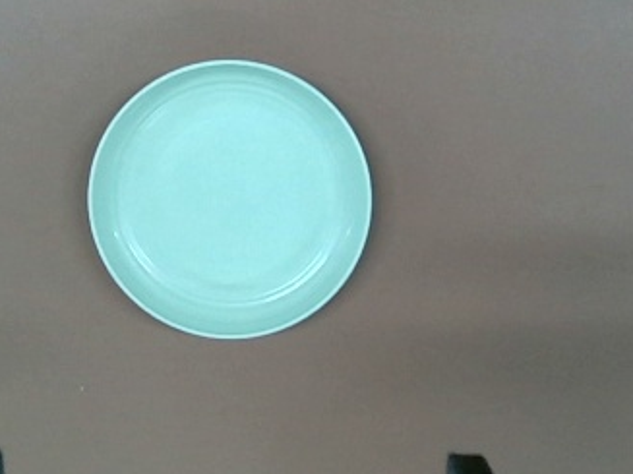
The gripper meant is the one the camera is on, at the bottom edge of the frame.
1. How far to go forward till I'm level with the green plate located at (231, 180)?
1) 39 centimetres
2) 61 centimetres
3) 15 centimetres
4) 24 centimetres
1)
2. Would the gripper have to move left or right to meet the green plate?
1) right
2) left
2)
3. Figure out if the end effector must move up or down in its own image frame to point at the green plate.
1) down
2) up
2)
